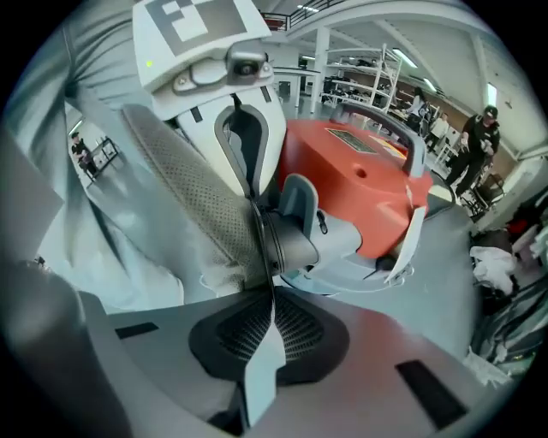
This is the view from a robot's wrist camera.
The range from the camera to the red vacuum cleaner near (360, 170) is 9.6 cm.
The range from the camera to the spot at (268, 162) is 13.1 cm.
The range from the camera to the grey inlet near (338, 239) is 11.6 cm.
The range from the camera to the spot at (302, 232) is 11.4 cm.
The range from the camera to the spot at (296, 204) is 10.9 cm.
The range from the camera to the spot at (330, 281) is 14.8 cm.
